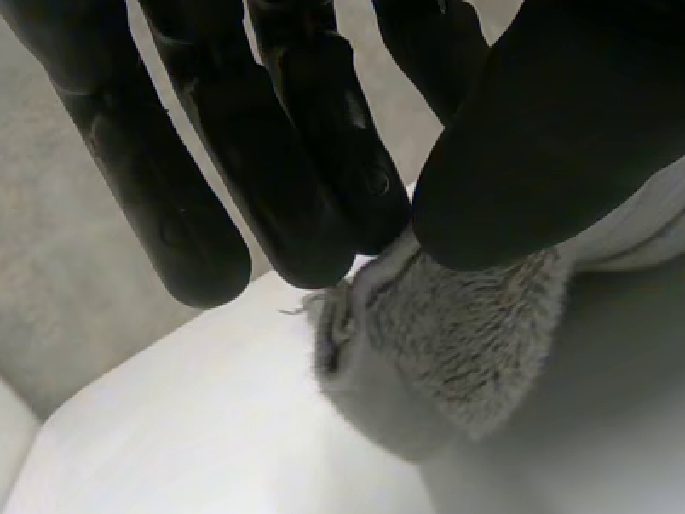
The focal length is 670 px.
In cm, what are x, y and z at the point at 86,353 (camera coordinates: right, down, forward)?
(-25.0, 9.5, 66.5)

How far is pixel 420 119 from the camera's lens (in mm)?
677

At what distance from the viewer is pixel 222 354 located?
53.4 centimetres

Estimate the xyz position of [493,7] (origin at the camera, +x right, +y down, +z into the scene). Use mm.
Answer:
(150, -246, 665)

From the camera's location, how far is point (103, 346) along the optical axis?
66.7cm

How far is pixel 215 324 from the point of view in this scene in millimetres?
610

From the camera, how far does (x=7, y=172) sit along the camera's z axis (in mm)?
616

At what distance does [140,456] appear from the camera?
449 mm

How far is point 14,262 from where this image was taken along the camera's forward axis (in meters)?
0.634

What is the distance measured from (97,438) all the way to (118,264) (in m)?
0.187

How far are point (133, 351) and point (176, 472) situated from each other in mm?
294

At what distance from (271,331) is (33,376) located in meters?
0.287

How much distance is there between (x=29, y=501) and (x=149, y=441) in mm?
115

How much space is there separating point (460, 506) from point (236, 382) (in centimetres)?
25.7

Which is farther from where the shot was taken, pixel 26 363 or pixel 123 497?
pixel 26 363

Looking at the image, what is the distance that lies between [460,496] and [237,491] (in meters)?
0.141

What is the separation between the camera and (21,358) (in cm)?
65.4

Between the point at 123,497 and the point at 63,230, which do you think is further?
the point at 63,230

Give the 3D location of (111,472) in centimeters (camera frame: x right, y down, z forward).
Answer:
(-15.6, 14.6, 45.4)

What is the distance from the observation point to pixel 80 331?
25.99 inches
